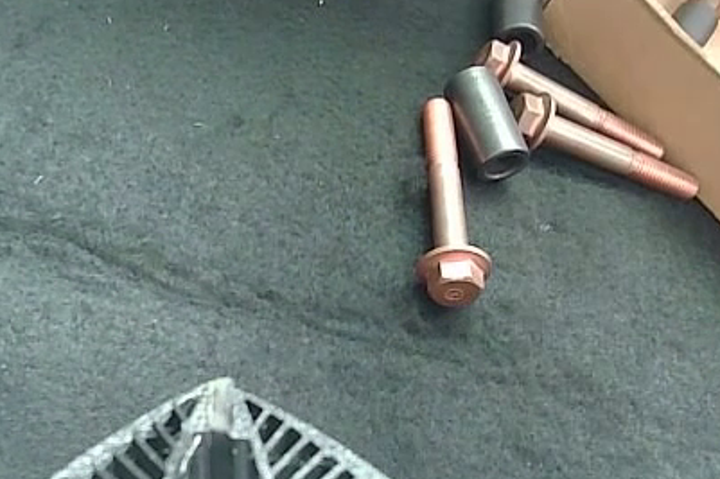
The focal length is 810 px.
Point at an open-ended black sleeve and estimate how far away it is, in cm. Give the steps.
Position in the image: (491, 124)
Opposite edges: (463, 71), (509, 174)
Size in the image = √((509 − 463)² + (174 − 71)²) = 113 px
Real size ≈ 3.7 cm
Distance from the camera = focal length × real size ÷ size in the image = 810 × 3.7 ÷ 113 = 26.5 cm
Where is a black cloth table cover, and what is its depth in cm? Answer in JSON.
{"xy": [9, 76], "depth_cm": 22.4}
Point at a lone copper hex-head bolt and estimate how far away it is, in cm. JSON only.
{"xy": [442, 210], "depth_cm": 23.5}
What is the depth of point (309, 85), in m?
0.256
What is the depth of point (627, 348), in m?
0.243
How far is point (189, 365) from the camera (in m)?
0.198
